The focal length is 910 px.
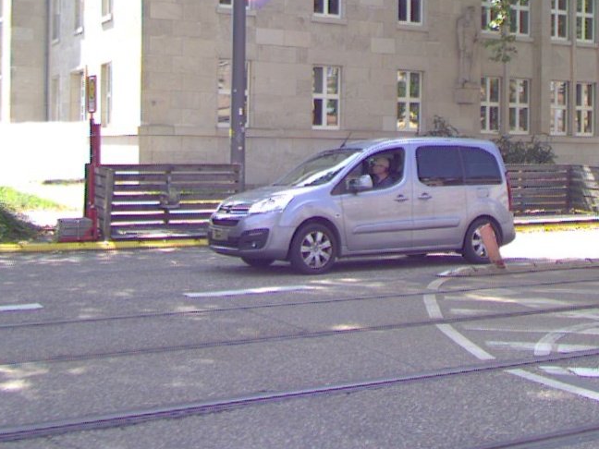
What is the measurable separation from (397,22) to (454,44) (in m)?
2.46

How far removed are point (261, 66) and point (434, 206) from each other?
54.3ft

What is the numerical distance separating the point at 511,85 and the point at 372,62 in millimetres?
6462

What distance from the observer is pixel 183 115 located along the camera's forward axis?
27.0 metres

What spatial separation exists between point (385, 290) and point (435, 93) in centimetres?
2243

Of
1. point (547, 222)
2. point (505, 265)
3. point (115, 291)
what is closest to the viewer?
point (115, 291)

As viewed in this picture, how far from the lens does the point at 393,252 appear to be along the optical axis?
540 inches

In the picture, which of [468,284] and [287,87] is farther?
[287,87]

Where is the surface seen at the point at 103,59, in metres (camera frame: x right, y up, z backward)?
(-6.45, 5.27, -29.94)

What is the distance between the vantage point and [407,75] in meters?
31.3

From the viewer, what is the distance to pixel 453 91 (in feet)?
103

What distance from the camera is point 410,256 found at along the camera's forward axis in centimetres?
1304

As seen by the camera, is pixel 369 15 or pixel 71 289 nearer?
pixel 71 289

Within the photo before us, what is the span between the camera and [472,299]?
29.5ft

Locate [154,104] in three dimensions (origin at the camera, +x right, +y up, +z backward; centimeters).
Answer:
(-423, 337, -2662)

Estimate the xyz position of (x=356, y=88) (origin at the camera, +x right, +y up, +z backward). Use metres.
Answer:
(1.87, 4.34, -29.73)

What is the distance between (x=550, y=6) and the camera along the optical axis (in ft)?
112

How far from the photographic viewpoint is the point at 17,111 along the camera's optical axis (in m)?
36.6

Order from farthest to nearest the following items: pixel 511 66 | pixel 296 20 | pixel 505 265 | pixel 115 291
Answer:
pixel 511 66 > pixel 296 20 > pixel 505 265 > pixel 115 291

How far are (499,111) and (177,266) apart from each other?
924 inches

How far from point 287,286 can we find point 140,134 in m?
17.5

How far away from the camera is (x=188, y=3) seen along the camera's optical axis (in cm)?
2679

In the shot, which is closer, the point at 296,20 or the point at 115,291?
the point at 115,291
